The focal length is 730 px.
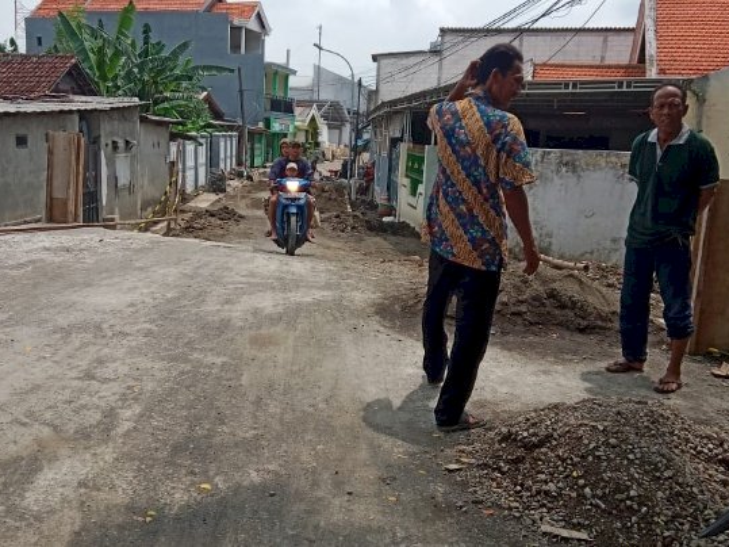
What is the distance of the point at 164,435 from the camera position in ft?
11.4

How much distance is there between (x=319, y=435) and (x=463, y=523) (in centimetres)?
95

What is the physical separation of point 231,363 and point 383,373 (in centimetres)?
96

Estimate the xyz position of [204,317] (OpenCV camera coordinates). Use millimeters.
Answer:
(-1247, 343, 5664)

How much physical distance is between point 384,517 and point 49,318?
3519mm

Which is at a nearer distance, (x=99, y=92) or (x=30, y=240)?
(x=30, y=240)

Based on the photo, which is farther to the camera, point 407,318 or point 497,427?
point 407,318

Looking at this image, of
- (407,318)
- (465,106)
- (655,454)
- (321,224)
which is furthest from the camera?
(321,224)

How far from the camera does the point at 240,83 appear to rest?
128 ft

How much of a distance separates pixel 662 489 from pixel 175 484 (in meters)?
1.97

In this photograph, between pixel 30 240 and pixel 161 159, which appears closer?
pixel 30 240

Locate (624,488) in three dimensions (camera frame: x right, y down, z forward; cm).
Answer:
(103, 85, 294)

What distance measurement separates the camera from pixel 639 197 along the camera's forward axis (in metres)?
4.85

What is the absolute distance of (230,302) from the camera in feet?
20.4

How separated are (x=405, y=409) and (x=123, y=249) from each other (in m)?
5.95

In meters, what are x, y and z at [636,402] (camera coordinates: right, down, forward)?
(1.38, 0.66, 3.74)

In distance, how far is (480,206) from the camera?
3.70m

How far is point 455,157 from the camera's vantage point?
3.74 m

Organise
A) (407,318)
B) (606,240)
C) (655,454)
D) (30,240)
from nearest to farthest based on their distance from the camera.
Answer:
(655,454), (407,318), (30,240), (606,240)

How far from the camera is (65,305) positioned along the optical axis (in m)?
5.79

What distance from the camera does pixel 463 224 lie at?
372 centimetres

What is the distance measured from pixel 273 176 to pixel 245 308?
15.4ft

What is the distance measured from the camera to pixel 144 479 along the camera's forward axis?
304cm
